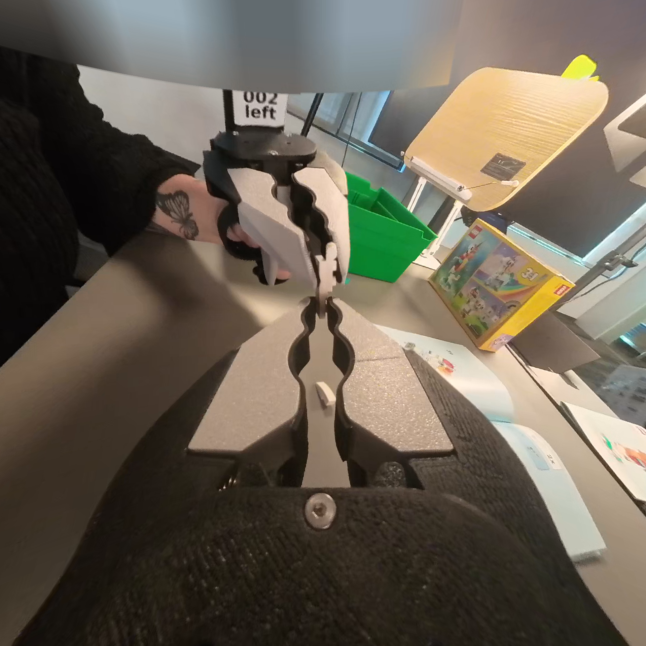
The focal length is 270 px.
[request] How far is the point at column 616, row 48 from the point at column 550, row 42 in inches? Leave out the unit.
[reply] 12
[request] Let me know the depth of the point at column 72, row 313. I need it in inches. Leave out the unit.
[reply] 8
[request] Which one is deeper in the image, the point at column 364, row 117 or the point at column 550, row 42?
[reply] point at column 364, row 117
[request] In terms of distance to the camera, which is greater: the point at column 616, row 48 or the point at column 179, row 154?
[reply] point at column 179, row 154
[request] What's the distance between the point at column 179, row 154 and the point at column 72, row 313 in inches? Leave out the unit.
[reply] 119
